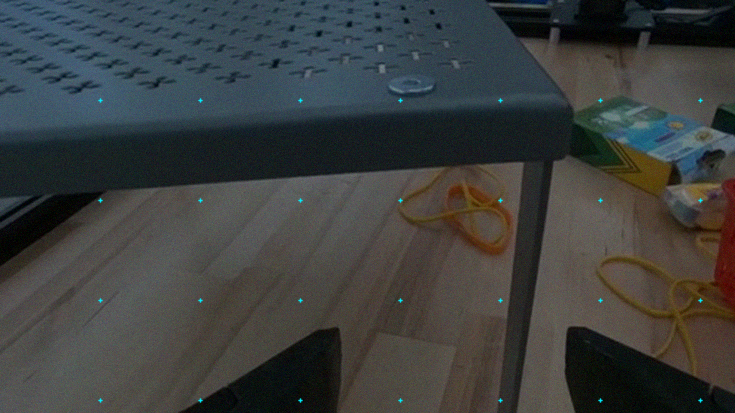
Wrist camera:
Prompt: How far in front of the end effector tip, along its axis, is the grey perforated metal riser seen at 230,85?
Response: ~0.4 inches

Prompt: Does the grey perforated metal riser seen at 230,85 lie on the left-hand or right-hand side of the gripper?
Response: left

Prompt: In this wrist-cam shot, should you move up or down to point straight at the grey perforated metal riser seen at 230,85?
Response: up

